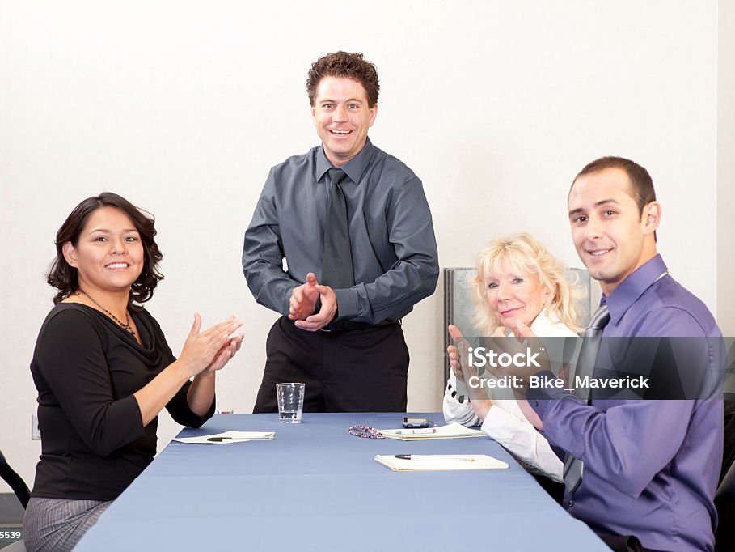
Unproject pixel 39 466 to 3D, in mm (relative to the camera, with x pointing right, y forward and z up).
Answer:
(-768, 2028, -446)

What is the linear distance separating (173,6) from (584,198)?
288cm

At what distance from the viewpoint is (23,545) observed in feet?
6.86

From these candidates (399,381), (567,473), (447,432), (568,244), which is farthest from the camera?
(568,244)

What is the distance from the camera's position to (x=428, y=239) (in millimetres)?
3031

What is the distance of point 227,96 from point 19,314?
139 cm

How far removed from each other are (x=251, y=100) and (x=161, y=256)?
1751 millimetres

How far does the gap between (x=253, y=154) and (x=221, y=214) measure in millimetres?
321

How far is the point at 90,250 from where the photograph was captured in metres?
2.19

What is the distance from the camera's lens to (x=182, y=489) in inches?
56.4

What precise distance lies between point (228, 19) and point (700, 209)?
2393mm

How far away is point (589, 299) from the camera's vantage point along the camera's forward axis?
385 centimetres

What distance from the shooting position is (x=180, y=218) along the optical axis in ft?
13.3

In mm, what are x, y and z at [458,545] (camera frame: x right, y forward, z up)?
(116, 1106, -346)

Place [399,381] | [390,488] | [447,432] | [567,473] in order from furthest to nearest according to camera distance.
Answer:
[399,381]
[447,432]
[567,473]
[390,488]

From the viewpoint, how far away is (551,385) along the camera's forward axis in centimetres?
164

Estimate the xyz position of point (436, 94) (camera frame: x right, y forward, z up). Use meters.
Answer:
(0.32, 4.05, 0.85)

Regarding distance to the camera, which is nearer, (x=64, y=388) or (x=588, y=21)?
(x=64, y=388)

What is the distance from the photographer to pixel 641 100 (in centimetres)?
408

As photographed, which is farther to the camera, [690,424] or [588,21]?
[588,21]

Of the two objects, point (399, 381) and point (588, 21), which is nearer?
point (399, 381)

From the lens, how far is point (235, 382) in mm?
4076

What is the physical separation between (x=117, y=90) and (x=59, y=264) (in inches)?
79.7
